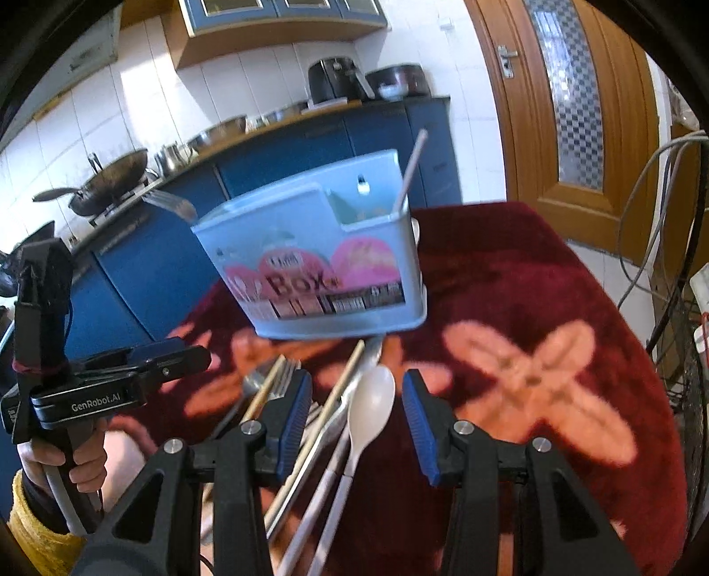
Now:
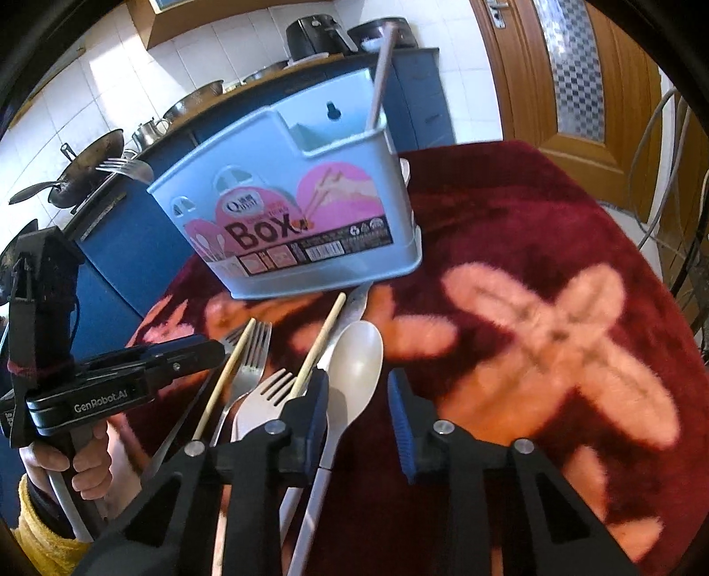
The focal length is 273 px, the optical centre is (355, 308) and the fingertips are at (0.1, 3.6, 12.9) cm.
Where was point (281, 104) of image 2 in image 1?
[319, 174]
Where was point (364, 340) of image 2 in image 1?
[381, 380]
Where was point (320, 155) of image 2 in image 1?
[355, 231]
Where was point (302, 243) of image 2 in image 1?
[330, 297]
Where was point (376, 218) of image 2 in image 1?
[393, 283]
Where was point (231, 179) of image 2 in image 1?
[276, 237]
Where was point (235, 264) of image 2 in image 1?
[268, 307]
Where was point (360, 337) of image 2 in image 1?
[377, 378]
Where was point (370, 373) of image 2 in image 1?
[385, 406]
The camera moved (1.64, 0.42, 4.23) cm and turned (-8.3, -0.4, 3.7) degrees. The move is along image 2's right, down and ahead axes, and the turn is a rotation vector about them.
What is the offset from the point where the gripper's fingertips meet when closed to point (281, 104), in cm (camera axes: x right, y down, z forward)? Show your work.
Same point in image 1: (319, 174)
Lens distortion: too large to triangulate
Depth ≈ 15.7 cm
Right of the camera ≈ -5.5 cm
Down from the camera ≈ -15.3 cm
From the fingertips = (right, down, depth) − fingertips = (-5.5, -15.3, 15.7) − (0.1, 3.6, 12.9) = (-5.6, -18.9, 2.8) cm
Between the fingers? no
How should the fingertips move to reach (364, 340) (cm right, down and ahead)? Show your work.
Same point in image 1: (381, 380)
Lens distortion: too large to triangulate
Depth ≈ 14.8 cm
Right of the camera = (x − centre x) × depth ÷ focal length = (364 − 355) × 14.8 ÷ 273 = 0.5 cm
Down from the camera = (y − centre y) × depth ÷ focal length = (340 − 308) × 14.8 ÷ 273 = 1.7 cm
From the fingertips = (right, down, depth) − fingertips = (0.5, 1.7, 14.8) − (0.1, 3.6, 12.9) = (0.4, -1.9, 1.9) cm
Between the fingers? no
